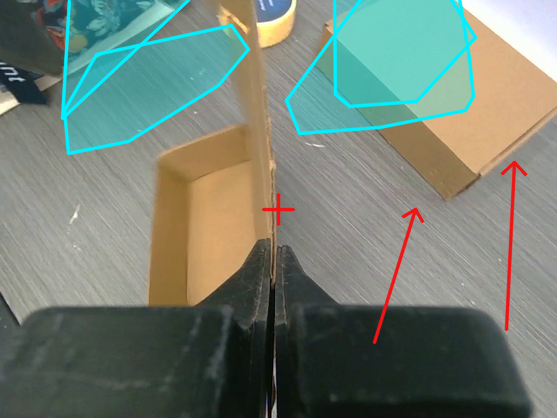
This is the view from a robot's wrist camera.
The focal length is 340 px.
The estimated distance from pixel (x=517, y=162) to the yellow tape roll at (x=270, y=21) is 370 millimeters.
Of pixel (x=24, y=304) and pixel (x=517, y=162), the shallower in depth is pixel (x=24, y=304).
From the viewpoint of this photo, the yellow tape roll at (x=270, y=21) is 446 millimeters away.
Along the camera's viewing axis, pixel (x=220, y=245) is 326 millimeters out.
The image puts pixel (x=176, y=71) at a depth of 457 millimeters.
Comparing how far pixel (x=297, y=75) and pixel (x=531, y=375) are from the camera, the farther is pixel (x=297, y=75).
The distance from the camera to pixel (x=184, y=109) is 435 millimeters.
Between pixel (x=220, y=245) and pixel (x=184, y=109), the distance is 205 millimeters.
